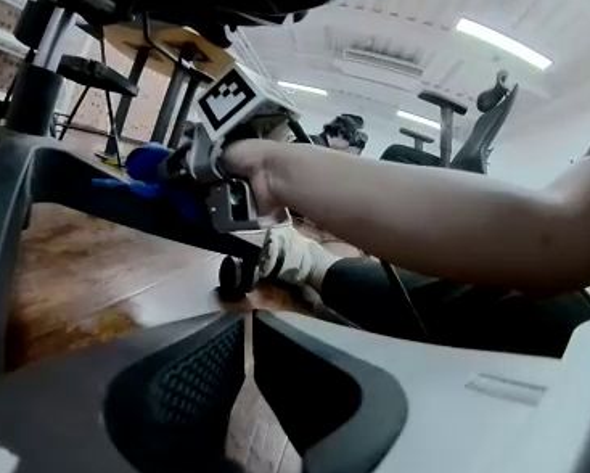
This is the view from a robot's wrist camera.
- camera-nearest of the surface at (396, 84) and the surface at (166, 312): the surface at (166, 312)
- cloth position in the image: (142, 166)
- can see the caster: yes
